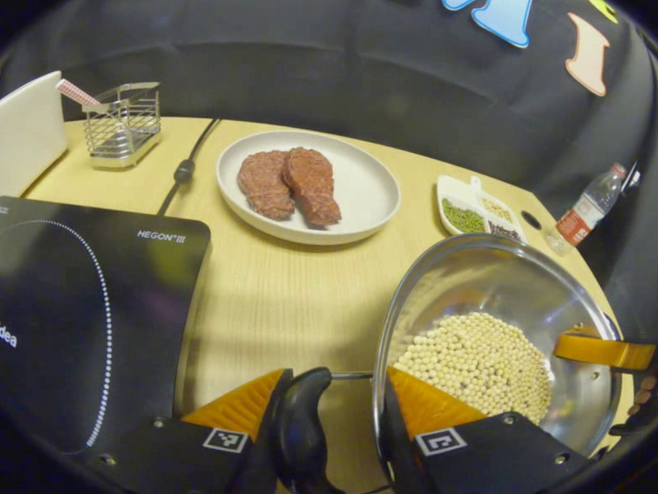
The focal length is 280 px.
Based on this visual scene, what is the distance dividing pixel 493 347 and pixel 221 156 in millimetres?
380

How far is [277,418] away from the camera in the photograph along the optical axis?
92 mm

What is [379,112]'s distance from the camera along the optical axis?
48.6cm

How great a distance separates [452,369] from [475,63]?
24.39 inches

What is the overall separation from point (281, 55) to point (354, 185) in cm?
32.4

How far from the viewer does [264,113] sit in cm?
47.0

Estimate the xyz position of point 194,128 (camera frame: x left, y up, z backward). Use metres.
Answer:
(0.242, 0.236, -0.396)

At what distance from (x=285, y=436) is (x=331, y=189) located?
286mm

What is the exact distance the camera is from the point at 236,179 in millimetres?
295

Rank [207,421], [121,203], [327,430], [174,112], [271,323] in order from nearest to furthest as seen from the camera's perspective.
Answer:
[207,421] < [327,430] < [271,323] < [121,203] < [174,112]

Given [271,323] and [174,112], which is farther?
[174,112]

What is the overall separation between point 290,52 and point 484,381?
603 mm

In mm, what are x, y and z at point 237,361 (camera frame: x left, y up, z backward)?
(66, -94, -172)

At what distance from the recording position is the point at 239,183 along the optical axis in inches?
11.33

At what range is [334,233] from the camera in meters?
0.25

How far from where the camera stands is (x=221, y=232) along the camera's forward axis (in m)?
0.25

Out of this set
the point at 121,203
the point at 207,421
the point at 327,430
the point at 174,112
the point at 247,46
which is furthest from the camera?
the point at 174,112

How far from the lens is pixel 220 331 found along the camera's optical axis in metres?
0.18

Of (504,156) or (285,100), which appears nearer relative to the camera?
(285,100)

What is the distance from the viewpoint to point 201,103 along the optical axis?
0.43 m

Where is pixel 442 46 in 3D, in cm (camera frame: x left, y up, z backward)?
(-22.1, 44.5, -35.3)

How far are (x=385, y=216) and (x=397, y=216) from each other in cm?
5.4
